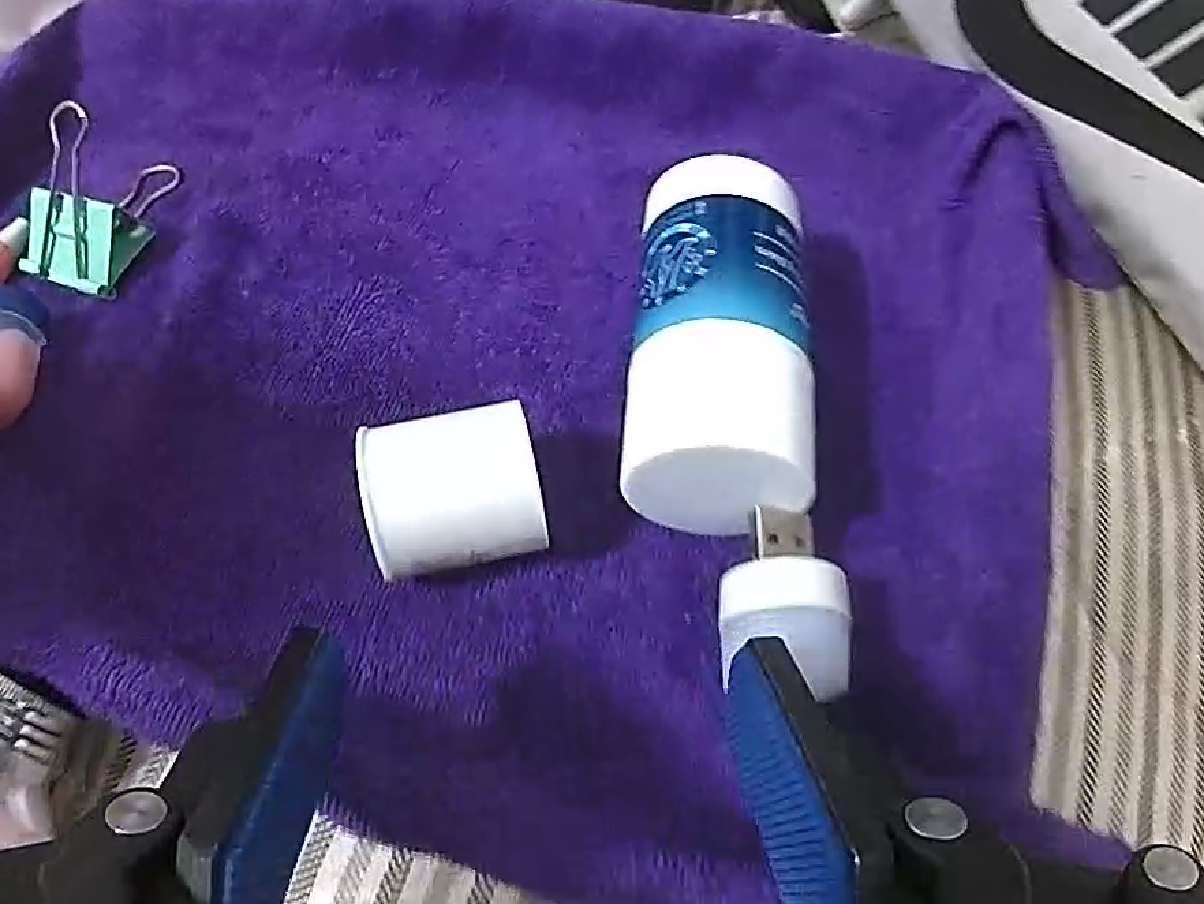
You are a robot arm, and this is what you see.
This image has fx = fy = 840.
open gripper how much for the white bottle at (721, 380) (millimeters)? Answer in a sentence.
The white bottle at (721, 380) has a width of 33 mm.

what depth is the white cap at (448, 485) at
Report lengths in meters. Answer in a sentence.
The white cap at (448, 485) is at a depth of 0.146 m.

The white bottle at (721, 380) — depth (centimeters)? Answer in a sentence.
The white bottle at (721, 380) appears at a camera distance of 14.2 cm.

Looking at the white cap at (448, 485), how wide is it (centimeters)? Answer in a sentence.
A grasp on the white cap at (448, 485) requires a jaw opening of about 3.1 cm.

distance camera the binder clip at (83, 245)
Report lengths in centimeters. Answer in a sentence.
The distance between the lens and the binder clip at (83, 245) is 21.0 cm.

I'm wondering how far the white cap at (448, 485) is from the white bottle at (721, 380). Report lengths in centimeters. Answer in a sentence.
The 3D distance between the white bottle at (721, 380) and the white cap at (448, 485) comes to 5.1 cm.

